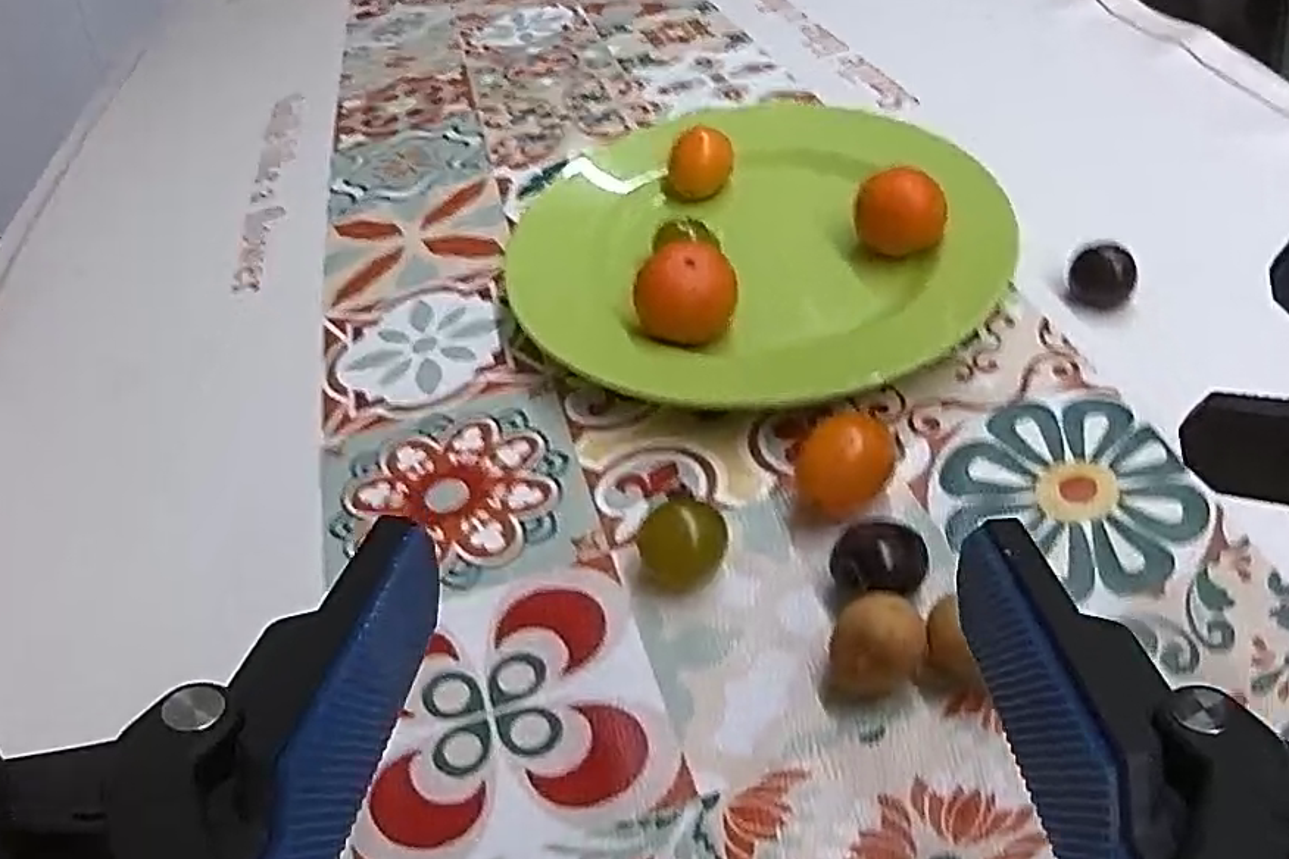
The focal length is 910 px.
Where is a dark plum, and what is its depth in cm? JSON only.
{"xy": [879, 558], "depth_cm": 24.6}
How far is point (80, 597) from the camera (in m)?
0.282
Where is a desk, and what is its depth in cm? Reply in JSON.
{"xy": [118, 358], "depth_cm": 40.6}
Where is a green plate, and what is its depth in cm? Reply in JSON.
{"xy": [795, 327], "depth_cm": 35.5}
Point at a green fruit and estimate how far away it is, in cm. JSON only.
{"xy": [680, 542], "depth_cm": 26.1}
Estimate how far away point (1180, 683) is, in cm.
21.7
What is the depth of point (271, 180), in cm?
53.5
